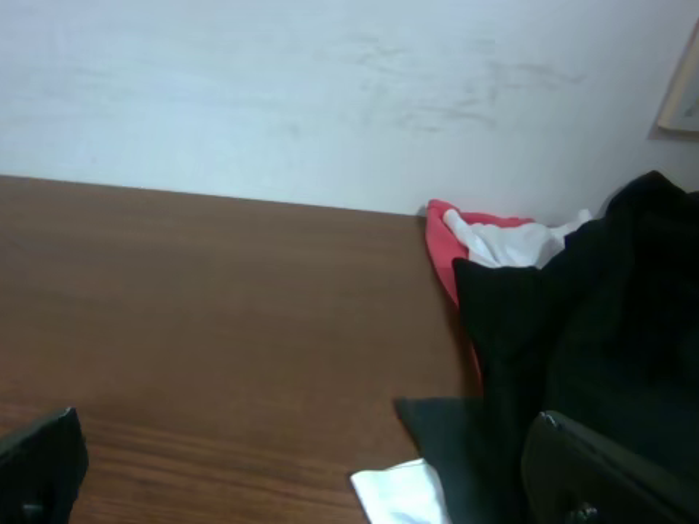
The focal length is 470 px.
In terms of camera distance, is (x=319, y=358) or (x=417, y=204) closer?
(x=319, y=358)

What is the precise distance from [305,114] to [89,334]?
0.377 meters

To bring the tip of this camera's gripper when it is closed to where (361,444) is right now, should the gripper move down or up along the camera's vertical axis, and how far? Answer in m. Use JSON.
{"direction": "down", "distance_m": 0.083}

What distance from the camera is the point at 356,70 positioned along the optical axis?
1.912 feet

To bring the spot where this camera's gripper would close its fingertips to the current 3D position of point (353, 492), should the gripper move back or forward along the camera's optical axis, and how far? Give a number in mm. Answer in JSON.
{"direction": "forward", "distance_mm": 179}

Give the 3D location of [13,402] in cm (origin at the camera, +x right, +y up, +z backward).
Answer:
(-22.6, -9.5, -29.6)

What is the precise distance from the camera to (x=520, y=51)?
1.902 feet

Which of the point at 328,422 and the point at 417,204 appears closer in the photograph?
the point at 328,422

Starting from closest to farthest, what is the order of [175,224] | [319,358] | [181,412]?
[181,412] → [319,358] → [175,224]

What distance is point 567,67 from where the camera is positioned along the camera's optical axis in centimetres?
59.0

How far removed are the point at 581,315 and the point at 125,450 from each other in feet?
1.155

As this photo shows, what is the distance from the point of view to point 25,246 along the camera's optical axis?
18.55 inches

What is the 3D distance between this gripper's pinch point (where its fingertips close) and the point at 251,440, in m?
0.223

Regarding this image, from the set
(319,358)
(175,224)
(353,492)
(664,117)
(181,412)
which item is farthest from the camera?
(664,117)

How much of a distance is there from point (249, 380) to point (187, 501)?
102 mm

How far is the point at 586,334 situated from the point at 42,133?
26.63 inches

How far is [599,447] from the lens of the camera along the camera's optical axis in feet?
0.258

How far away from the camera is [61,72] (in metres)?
0.567

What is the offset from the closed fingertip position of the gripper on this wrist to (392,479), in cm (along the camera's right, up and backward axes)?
(3.4, -9.3, -18.6)

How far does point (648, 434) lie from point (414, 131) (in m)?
0.432

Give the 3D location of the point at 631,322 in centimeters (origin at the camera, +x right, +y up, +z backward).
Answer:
(22.2, -4.8, -39.5)

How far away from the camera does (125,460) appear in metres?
0.270

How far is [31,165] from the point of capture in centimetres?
62.0

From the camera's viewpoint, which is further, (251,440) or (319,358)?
(319,358)

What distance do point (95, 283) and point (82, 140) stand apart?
0.284 metres

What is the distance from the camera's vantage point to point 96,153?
616 millimetres

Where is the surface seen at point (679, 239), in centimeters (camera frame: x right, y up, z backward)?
(32.4, 2.2, -49.7)
